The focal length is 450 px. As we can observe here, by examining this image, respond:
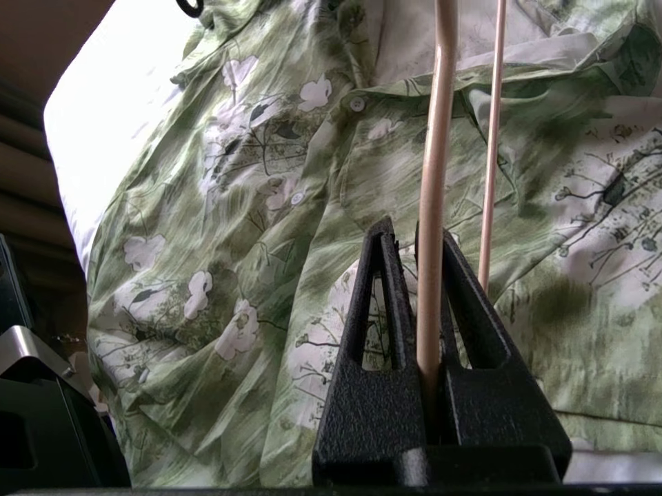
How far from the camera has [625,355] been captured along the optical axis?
222mm

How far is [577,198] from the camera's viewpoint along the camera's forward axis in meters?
0.256

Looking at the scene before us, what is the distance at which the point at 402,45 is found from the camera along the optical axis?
378 millimetres

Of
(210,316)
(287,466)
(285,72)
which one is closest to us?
(287,466)

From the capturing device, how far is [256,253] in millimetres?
361

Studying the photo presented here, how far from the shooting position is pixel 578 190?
258 mm

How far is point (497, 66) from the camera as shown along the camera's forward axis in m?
0.263

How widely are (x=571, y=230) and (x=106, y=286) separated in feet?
1.444

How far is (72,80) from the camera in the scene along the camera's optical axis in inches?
27.68

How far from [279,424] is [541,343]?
171 millimetres

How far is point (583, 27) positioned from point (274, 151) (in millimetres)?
270

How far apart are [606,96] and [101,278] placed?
48.1 centimetres

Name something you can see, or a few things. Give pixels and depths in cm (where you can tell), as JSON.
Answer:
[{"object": "hanger", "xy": [433, 206]}, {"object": "shirt", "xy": [317, 227], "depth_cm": 35.7}]

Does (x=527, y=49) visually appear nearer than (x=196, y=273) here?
Yes

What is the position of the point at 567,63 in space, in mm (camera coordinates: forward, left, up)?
(249, -140, 110)

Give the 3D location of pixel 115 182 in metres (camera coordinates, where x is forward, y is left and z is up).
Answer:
(0.557, 0.256, 0.078)

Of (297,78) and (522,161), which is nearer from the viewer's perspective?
(522,161)

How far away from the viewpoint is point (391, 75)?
1.228 feet
